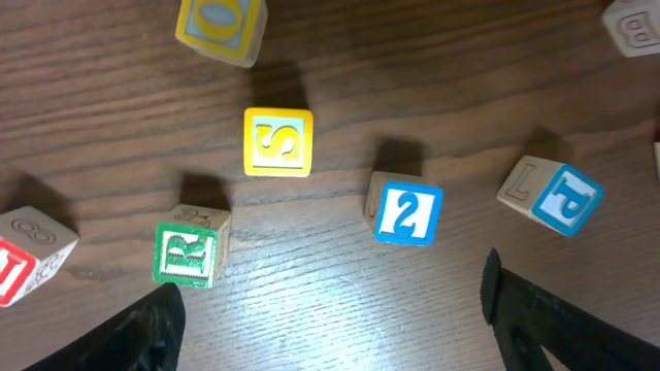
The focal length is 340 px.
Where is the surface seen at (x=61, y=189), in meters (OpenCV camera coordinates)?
(-0.139, 0.003, 0.173)

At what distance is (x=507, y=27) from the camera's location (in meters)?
0.176

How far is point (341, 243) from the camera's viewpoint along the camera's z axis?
0.194m

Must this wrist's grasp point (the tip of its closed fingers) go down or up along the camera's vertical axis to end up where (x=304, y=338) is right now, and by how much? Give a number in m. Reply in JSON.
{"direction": "down", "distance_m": 0.060}

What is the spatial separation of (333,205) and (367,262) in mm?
41

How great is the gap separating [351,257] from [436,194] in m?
0.065

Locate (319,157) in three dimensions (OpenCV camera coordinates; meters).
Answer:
(-0.004, -0.015, 0.182)

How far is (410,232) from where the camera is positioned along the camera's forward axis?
0.535ft

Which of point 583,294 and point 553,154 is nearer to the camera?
point 553,154

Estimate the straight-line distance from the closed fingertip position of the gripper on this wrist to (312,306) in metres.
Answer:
0.113

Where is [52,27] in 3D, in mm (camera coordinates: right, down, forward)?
(-130, -74, 157)

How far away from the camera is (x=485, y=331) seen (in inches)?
8.50

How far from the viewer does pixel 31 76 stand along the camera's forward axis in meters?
0.161

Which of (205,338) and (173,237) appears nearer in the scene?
(173,237)

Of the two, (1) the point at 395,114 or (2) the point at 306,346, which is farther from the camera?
(2) the point at 306,346

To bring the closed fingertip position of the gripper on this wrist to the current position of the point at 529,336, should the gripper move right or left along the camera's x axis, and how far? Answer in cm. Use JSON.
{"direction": "right", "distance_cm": 4.7}

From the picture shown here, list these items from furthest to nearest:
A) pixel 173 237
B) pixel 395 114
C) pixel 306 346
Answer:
pixel 306 346, pixel 395 114, pixel 173 237

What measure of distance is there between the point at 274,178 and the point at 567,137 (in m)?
0.170

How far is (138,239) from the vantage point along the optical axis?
18.2 cm

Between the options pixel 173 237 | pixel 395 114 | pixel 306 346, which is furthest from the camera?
pixel 306 346

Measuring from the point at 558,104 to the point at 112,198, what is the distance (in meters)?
0.251

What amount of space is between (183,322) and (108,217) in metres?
0.113

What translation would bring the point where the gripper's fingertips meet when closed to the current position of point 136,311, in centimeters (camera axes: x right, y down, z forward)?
(-4.3, -0.6, -2.0)

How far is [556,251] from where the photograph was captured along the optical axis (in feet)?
0.682

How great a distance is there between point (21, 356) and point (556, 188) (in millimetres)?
306

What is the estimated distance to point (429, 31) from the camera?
173mm

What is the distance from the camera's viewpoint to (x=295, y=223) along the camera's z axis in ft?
0.618
